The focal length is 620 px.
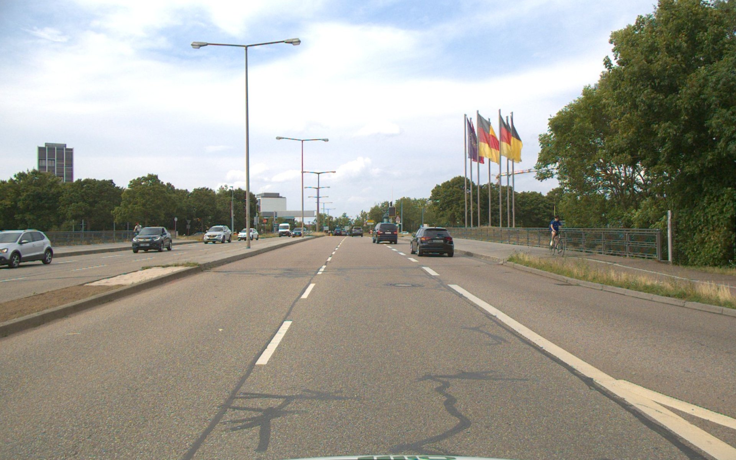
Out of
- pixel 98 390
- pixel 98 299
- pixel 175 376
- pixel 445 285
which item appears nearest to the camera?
pixel 98 390

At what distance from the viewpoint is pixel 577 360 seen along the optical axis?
7171mm

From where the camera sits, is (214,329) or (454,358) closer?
(454,358)

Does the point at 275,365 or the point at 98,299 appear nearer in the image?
the point at 275,365

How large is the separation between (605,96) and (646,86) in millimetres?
5811

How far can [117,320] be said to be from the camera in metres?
9.50

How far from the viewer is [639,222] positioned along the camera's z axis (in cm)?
2411

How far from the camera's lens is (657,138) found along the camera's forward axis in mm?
19362

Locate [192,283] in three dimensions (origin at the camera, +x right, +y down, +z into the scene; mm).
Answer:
(-4420, 1333, 15042)

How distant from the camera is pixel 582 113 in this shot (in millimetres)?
26472

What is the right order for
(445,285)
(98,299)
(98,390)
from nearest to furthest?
1. (98,390)
2. (98,299)
3. (445,285)

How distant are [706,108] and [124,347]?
1657cm

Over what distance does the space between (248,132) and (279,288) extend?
19.4m

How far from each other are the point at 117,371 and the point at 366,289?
27.0 ft

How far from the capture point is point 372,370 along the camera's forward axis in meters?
6.59

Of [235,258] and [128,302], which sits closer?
[128,302]

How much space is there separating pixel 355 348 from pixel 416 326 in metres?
1.90

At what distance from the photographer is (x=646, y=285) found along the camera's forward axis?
48.5 feet

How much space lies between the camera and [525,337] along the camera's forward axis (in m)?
8.51

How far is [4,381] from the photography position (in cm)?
598

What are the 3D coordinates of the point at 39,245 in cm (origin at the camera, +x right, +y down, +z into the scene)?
(-1409, 77, 2605)

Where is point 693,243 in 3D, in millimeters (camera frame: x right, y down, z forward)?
(10725, 549, 20779)

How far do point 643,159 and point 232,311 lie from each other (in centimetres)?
1471
